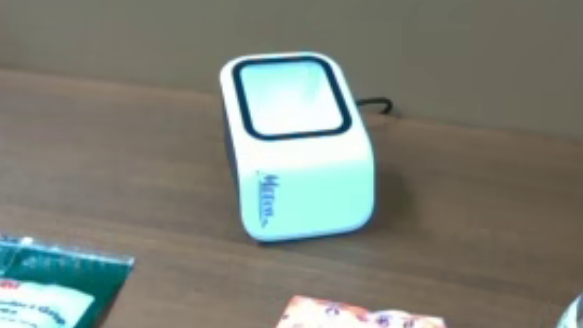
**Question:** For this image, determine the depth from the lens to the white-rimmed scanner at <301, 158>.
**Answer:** About 442 mm from the camera.

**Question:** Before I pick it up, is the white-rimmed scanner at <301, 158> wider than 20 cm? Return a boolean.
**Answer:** False

